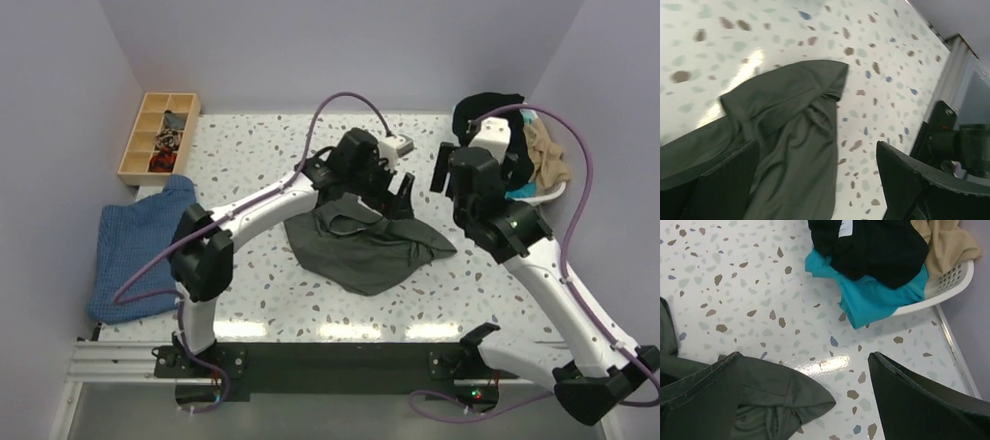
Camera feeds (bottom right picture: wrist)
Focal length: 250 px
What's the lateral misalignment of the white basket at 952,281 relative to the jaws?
Right: 266 mm
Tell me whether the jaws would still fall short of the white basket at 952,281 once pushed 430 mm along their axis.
No
